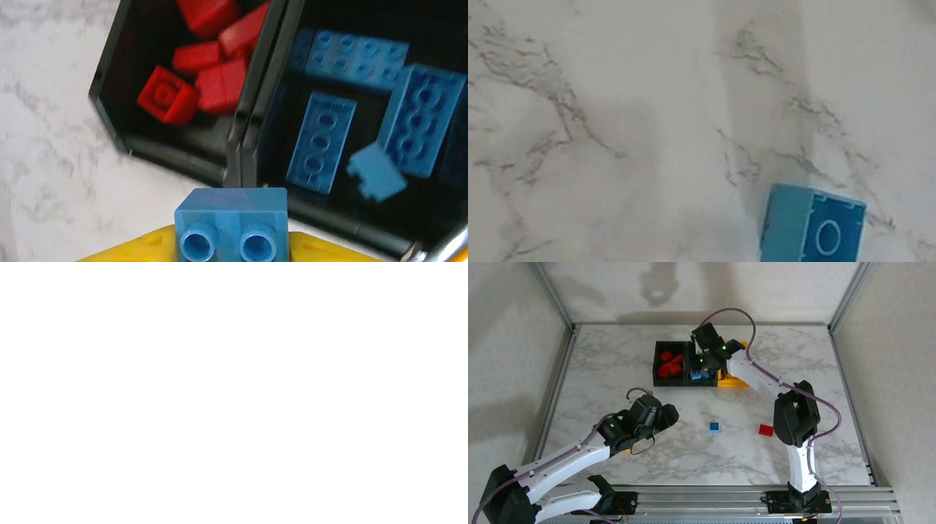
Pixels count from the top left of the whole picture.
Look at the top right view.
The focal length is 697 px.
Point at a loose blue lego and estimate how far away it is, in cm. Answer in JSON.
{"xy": [812, 234], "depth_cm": 25.5}
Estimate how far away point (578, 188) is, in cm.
22.7
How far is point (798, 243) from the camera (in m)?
0.253
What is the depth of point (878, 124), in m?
0.306
